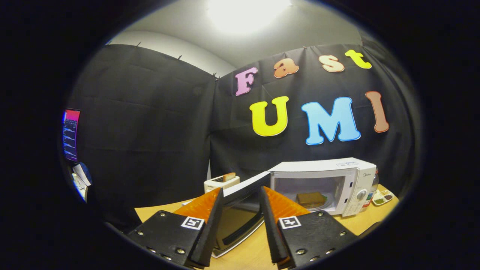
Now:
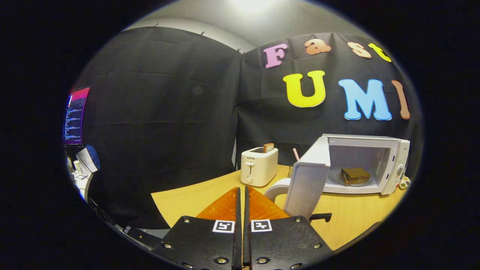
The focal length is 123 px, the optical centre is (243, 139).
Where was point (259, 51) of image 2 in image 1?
[232, 76]
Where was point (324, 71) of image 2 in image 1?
[288, 97]
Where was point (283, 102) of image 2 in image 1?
[249, 131]
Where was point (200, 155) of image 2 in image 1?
[176, 181]
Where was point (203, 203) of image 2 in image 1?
hidden
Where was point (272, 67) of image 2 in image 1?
[241, 95]
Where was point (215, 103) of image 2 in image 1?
[187, 132]
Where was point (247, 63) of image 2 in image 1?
[220, 90]
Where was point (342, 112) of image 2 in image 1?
[304, 138]
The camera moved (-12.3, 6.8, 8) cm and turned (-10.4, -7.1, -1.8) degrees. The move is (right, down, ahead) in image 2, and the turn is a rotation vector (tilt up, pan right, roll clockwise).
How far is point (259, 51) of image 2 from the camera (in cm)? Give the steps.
Match in image 1: (232, 76)
Lens distortion: too large to triangulate
Estimated depth ~ 92.6 cm
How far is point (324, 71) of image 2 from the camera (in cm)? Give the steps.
Match in image 1: (288, 97)
Lens distortion: too large to triangulate
Estimated depth ~ 56.1 cm
